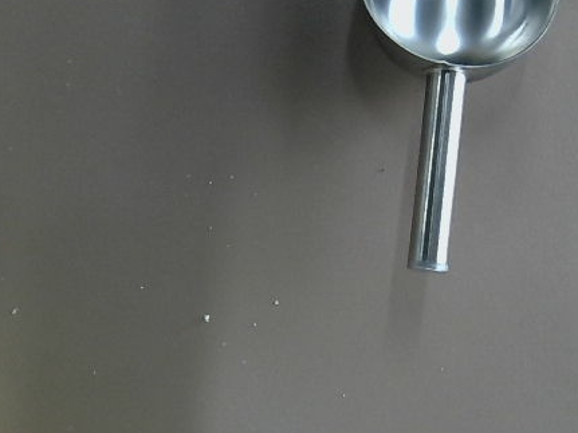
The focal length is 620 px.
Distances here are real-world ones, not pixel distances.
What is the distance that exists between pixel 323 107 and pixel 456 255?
0.11 metres

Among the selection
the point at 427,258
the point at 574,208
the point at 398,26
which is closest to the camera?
the point at 427,258

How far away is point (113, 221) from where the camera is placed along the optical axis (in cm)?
33.2

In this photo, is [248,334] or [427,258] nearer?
[427,258]

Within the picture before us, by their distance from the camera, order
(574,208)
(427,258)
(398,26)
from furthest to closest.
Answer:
(574,208) → (398,26) → (427,258)

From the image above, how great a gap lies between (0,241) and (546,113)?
29.6 centimetres

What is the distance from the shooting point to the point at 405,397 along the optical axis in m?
0.33

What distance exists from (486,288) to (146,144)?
0.20 m

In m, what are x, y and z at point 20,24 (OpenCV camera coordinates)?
(-0.137, -0.098, 0.334)

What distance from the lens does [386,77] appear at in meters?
0.33

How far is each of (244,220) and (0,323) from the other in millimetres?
135

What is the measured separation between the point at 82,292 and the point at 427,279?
7.12 inches

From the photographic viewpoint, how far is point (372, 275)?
329 mm

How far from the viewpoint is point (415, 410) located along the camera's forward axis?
12.87 inches

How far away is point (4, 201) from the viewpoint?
0.33 m

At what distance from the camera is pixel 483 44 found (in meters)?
0.31

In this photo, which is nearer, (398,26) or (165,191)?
(398,26)

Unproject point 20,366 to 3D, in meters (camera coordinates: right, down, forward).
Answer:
(-0.138, 0.078, 0.331)

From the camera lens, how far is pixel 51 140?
333mm

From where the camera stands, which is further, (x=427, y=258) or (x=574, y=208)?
(x=574, y=208)

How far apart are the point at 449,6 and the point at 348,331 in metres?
0.18

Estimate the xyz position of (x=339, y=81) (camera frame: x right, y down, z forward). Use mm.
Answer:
(27, -72, 331)

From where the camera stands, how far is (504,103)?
32.9 cm
